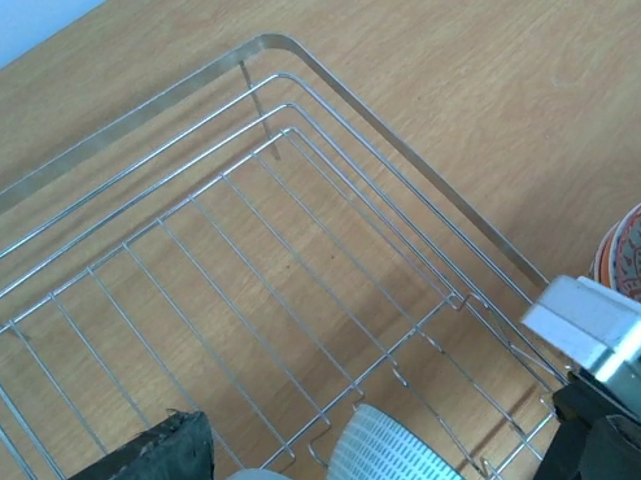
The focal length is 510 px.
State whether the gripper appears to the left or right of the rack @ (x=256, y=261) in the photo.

Right.

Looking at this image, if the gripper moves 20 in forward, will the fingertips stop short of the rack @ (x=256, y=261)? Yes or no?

No.

